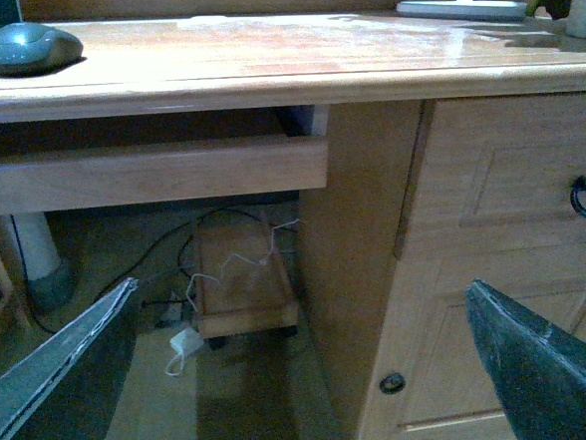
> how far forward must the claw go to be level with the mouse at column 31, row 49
Roughly 266 mm
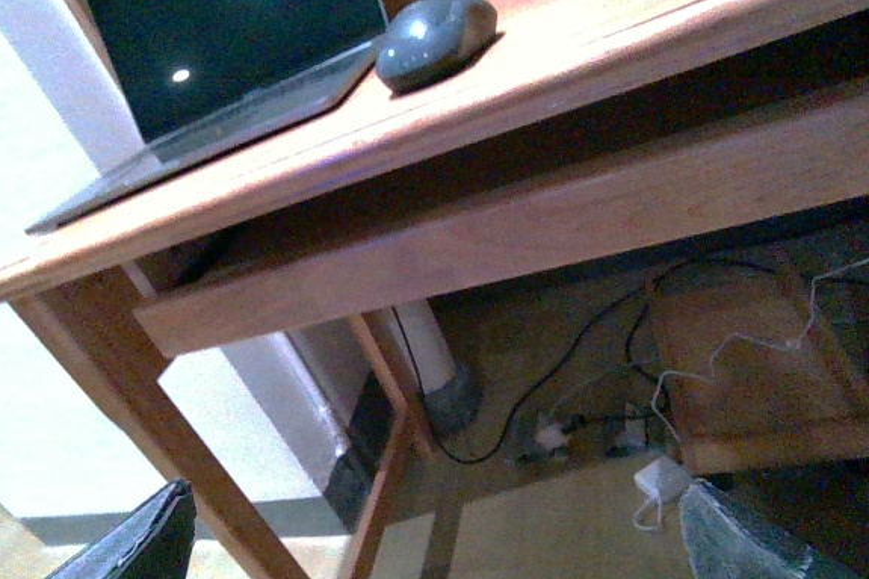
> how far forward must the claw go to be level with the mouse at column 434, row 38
Roughly 288 mm
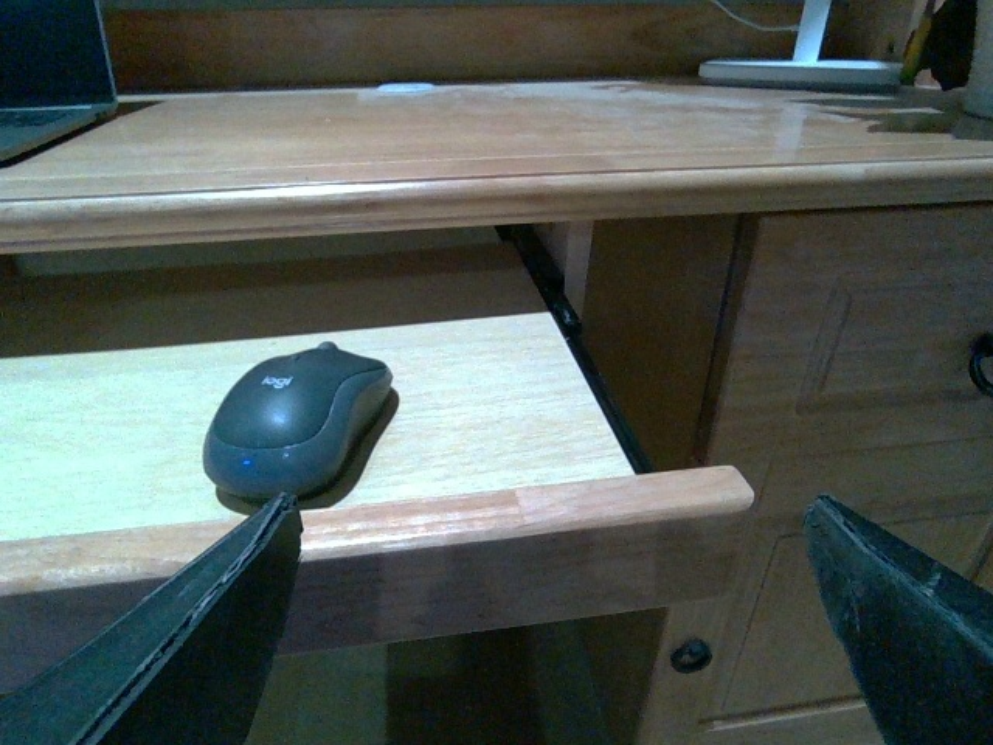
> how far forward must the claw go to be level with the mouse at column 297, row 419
Roughly 105 mm
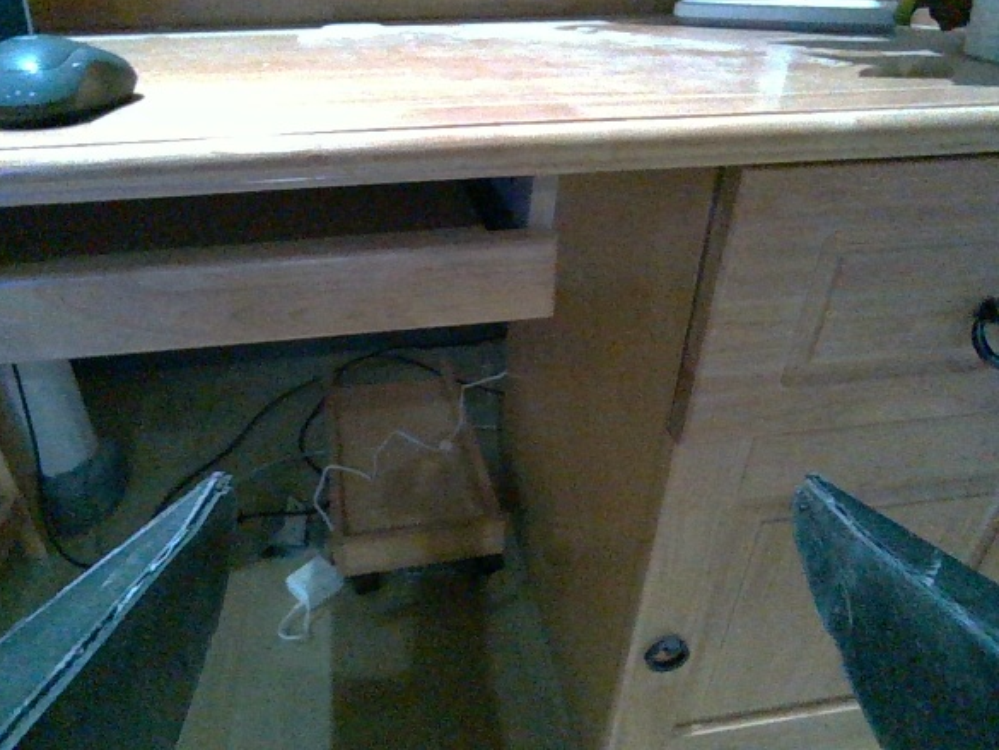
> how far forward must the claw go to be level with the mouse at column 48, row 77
Roughly 268 mm
